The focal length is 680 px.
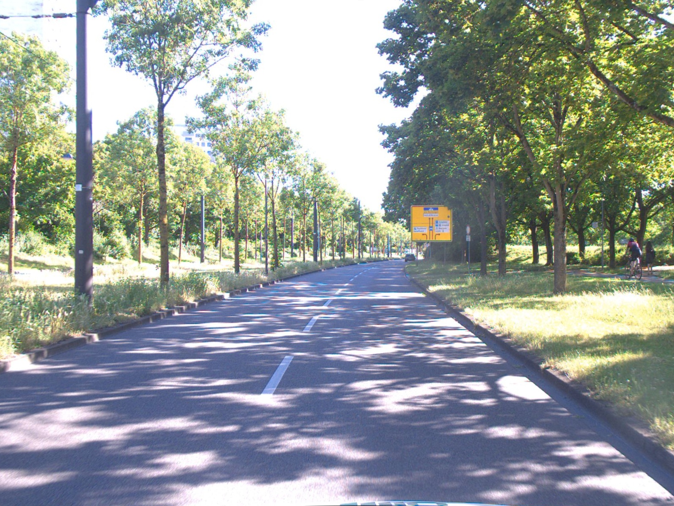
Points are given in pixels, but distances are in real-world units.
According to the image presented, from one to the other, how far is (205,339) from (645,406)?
7.54 m

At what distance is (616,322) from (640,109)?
369cm

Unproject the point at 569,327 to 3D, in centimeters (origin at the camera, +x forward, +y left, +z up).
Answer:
(1190, -411, -125)

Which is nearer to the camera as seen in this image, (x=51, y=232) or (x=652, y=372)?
(x=652, y=372)

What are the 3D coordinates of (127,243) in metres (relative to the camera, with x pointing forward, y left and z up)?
(71.41, 21.79, 0.88)

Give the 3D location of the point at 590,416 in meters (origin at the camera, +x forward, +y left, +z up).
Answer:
(6.41, -2.42, -1.48)

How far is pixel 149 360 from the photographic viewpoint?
9.44m

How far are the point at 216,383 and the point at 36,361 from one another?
9.50 ft

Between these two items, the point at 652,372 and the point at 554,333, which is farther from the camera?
the point at 554,333

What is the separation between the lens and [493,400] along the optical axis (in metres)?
7.02

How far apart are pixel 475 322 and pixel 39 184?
46.1m

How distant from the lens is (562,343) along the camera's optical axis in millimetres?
9642

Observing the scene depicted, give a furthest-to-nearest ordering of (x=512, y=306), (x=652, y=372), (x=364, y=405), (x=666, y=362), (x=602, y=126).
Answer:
(x=512, y=306)
(x=602, y=126)
(x=666, y=362)
(x=652, y=372)
(x=364, y=405)

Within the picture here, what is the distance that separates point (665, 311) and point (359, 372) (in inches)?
299

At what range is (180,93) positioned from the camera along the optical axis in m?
17.2

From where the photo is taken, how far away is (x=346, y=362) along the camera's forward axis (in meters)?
9.32

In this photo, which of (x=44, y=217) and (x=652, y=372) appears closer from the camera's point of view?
(x=652, y=372)

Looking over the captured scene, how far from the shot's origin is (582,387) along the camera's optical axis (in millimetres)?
7047

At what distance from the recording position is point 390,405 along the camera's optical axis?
22.4 feet

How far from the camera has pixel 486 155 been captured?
26356mm

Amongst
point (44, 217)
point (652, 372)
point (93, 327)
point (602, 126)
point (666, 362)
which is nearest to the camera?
point (652, 372)

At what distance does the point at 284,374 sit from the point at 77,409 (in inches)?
105

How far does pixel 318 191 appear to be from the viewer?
171ft
